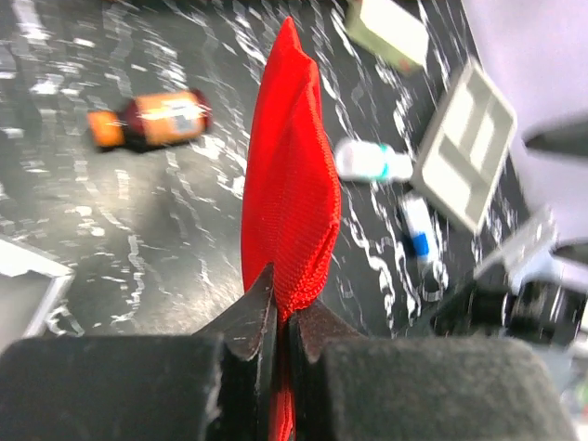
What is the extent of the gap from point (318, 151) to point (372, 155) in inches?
13.57

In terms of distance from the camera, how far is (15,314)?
28.7 cm

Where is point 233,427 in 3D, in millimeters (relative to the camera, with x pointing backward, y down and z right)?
(-45, 26, -8)

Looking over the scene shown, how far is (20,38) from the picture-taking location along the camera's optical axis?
0.300 meters

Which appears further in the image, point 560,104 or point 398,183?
point 560,104

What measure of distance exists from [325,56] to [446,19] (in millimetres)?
273

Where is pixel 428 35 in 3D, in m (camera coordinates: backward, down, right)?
(-0.567, -0.288, 0.209)

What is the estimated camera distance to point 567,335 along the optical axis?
433mm

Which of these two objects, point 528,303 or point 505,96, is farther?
point 505,96

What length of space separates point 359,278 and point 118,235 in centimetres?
28.9

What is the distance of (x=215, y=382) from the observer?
0.034 m

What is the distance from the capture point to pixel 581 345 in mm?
429

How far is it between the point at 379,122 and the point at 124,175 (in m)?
0.335

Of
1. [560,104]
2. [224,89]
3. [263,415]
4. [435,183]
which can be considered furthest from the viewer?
[560,104]

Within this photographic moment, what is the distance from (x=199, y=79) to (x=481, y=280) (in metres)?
0.514

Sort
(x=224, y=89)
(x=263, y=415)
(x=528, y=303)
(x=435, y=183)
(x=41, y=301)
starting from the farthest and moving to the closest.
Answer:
(x=435, y=183), (x=528, y=303), (x=224, y=89), (x=41, y=301), (x=263, y=415)

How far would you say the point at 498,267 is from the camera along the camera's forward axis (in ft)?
2.020

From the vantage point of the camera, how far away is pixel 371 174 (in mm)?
441

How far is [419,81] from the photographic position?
1.801 ft

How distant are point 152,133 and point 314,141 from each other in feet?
0.817

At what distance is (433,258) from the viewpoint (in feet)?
1.777

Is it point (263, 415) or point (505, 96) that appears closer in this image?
point (263, 415)

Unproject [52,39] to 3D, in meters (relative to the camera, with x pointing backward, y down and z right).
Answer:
(-0.312, -0.159, -0.211)
